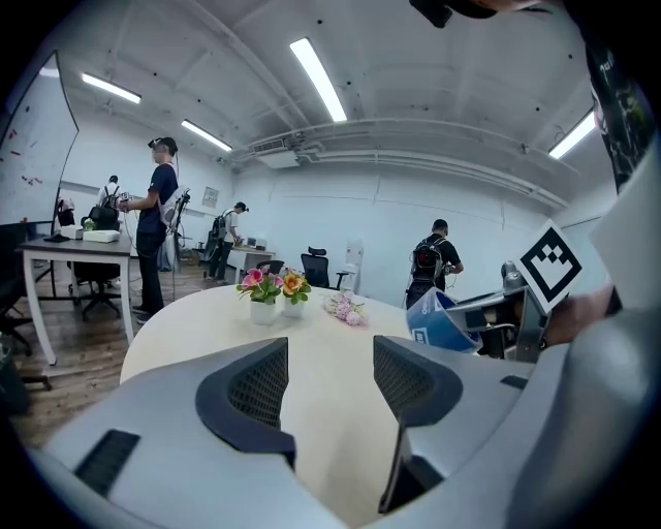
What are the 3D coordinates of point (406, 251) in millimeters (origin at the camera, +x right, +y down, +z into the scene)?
(1353, -220, 2617)

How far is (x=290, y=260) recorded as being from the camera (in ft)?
11.278

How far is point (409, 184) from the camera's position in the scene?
2.638 metres

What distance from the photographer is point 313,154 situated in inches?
110.67

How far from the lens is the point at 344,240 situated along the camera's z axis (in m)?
3.023

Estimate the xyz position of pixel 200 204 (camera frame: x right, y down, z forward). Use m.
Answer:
(-3.580, -1.662, 3.456)

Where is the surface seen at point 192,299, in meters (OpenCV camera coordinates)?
(-0.457, 0.117, 0.415)

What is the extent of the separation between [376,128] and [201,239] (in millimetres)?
5083

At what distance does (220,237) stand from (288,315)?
310.0 centimetres

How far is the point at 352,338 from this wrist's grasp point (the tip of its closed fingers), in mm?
357

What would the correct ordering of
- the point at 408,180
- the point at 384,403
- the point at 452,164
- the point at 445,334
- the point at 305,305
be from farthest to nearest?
1. the point at 408,180
2. the point at 452,164
3. the point at 305,305
4. the point at 384,403
5. the point at 445,334

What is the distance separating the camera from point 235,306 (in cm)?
46.2

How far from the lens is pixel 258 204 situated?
12.812 ft

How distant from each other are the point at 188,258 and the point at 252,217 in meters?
2.034

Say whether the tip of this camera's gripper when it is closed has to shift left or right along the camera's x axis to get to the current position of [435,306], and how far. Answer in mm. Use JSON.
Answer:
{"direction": "right", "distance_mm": 102}

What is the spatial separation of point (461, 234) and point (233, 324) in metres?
3.304

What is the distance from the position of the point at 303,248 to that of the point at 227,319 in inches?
119.02

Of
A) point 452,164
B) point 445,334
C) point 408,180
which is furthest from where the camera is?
point 408,180

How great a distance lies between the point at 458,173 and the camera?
205.2 cm

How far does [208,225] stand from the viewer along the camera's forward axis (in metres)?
3.834

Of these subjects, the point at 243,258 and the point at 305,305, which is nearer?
the point at 305,305

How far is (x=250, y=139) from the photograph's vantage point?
3.122 metres

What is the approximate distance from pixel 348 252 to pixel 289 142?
2.669 meters

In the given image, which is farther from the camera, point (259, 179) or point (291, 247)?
point (259, 179)

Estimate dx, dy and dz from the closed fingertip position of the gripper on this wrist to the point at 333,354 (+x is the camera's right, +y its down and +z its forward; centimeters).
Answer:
(-0.1, 15.7, 22.1)

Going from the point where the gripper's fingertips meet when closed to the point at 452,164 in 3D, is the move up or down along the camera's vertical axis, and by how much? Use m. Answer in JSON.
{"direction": "up", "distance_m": 1.704}

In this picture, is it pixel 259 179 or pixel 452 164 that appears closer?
pixel 452 164
